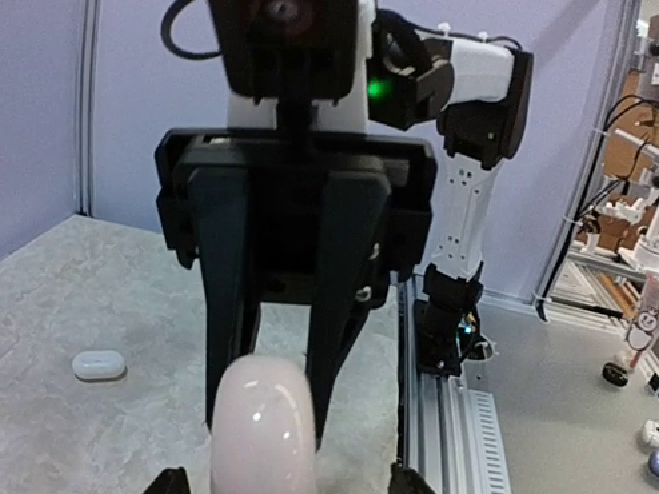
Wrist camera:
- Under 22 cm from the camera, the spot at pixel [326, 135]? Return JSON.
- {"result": true}
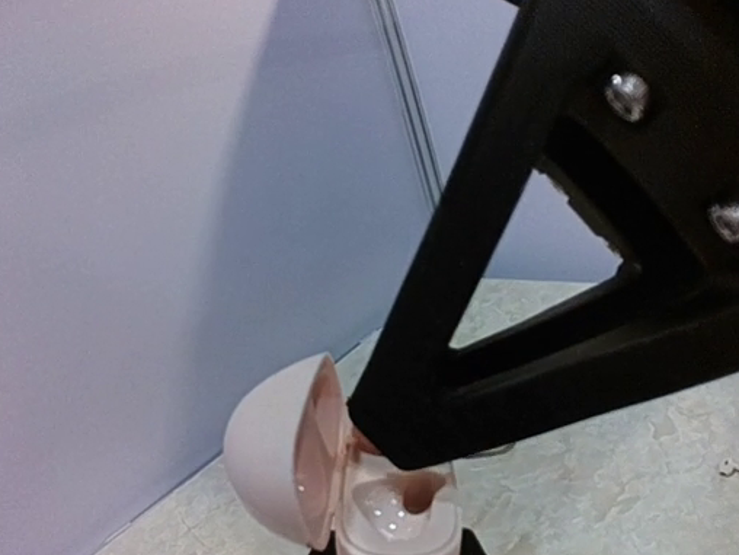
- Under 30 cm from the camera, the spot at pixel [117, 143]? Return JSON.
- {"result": false}
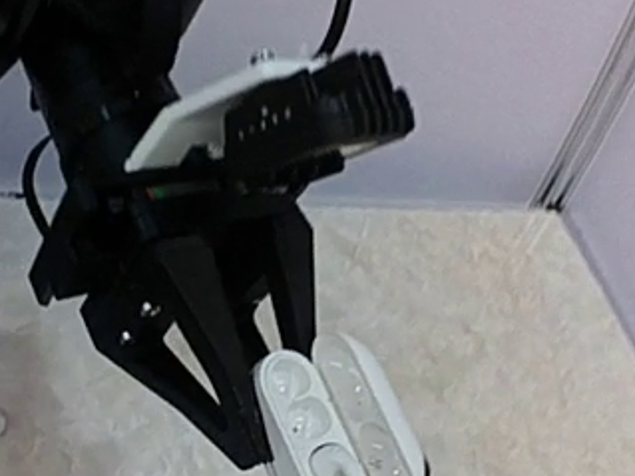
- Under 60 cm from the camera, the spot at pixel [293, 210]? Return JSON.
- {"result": true}
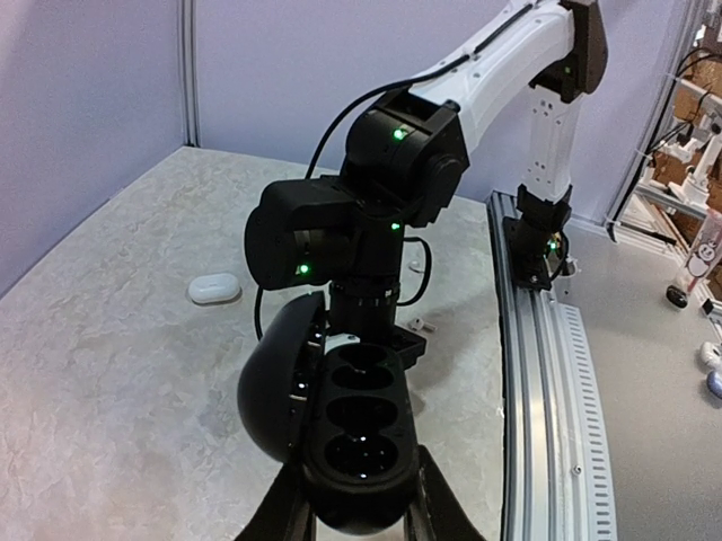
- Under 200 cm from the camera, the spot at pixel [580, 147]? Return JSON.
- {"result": true}
